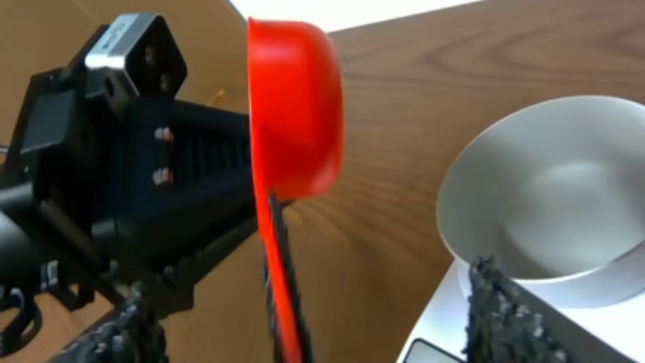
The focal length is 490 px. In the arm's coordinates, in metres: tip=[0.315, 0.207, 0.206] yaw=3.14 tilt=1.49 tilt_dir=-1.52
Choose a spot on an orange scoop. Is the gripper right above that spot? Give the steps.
Orange scoop: at (294, 67)
Where the gripper would land: (296, 328)
Gap right in the picture ≈ 0.014 m
Gap up in the picture ≈ 0.073 m
Picture right, in the arm's axes = (cos(yaw), sin(yaw)) = (cos(3.14), sin(3.14)) = (-1.000, 0.002)
Picture up, in the arm's axes = (-sin(yaw), cos(yaw)) = (-0.002, -1.000)
Move = gap right × picture right + gap up × picture up = 0.014 × (-1.000, 0.002) + 0.073 × (-0.002, -1.000) = (-0.014, -0.073) m
New position = tip + move = (0.315, 0.207) + (-0.014, -0.073) = (0.301, 0.134) m
Length of the move = √((-0.014)² + (-0.073)²) = 0.074 m
Lined up (within 0.02 m)? 0.074 ≥ 0.02, so no
